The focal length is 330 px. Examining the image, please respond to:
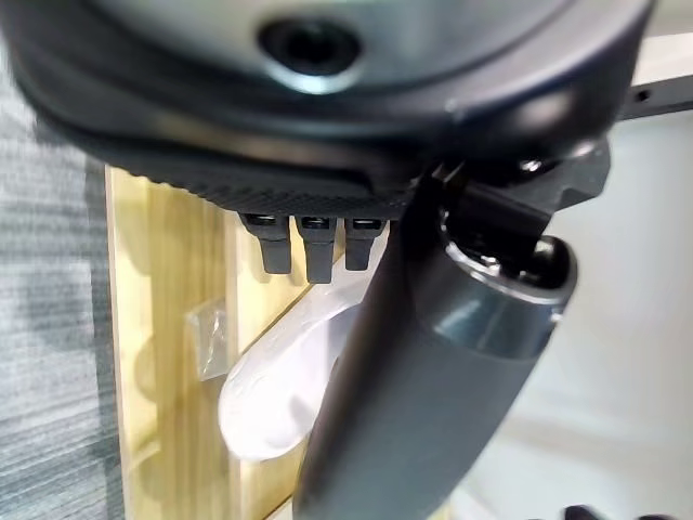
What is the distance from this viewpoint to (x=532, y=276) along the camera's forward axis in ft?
0.199

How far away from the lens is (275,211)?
9.4cm

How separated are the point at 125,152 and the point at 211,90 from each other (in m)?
0.021

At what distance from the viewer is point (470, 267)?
58mm

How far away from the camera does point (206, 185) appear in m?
0.068

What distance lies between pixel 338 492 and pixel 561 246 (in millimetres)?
79

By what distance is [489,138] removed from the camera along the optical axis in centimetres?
5.3

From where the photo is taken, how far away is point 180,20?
0.041 meters

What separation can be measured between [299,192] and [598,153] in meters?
0.062

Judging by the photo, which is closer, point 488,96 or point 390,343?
point 488,96

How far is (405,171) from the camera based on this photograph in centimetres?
6.1

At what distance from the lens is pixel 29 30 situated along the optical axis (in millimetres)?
40

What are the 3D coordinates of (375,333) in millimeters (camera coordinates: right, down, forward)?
(3, 13, 71)

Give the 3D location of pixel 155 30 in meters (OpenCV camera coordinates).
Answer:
(-0.026, -0.031, 0.042)

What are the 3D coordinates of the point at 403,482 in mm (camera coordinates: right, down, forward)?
(10, 49, 78)

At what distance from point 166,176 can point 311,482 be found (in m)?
0.083

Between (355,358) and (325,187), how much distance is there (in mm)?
39

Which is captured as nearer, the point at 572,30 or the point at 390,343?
the point at 572,30

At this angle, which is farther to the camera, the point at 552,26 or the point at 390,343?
the point at 390,343

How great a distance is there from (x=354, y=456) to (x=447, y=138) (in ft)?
0.239

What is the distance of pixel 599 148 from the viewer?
6.6cm
